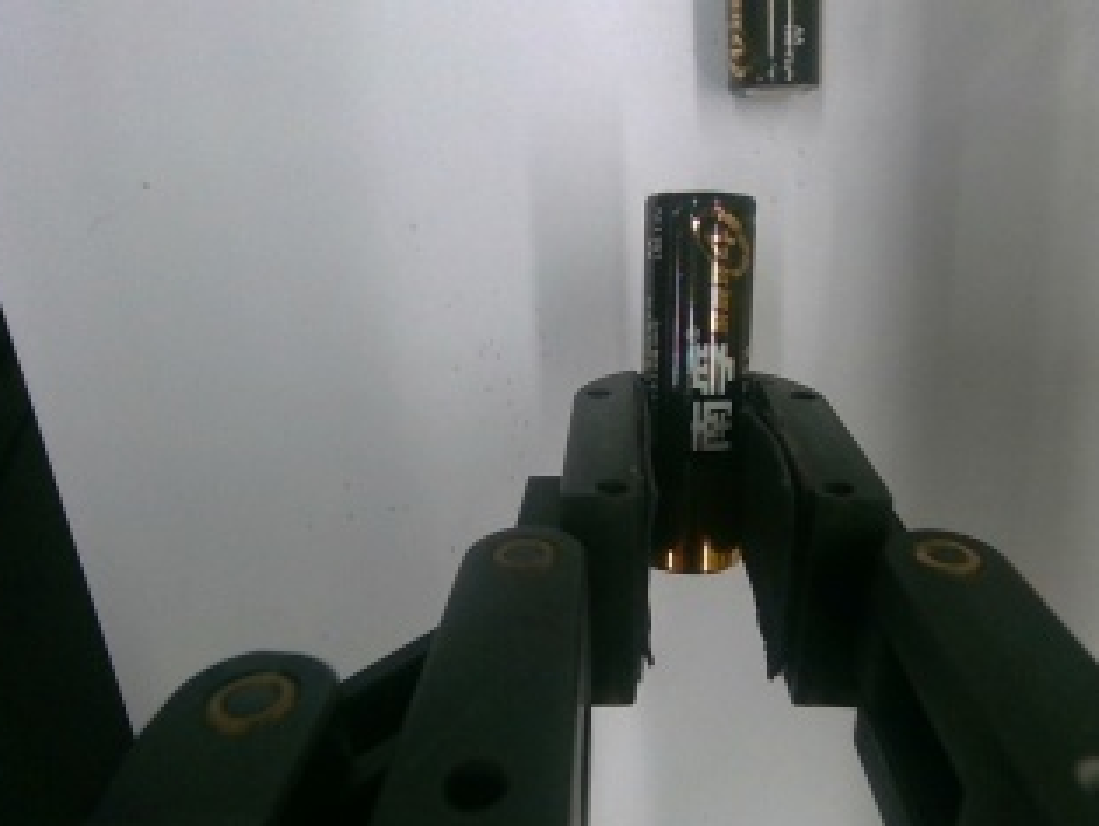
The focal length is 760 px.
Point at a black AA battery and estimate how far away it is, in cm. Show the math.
Pixel: (764, 61)
Endpoints: (729, 47), (817, 47)
Size in the image = 817 - 729 = 88 px
True size ~ 1.3 cm
Distance from the camera = focal length * true size / size in the image = 760 * 1.3 / 88 = 11.2 cm
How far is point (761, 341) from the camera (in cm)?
13.5
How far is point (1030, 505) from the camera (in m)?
0.15
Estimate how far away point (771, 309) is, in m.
0.13
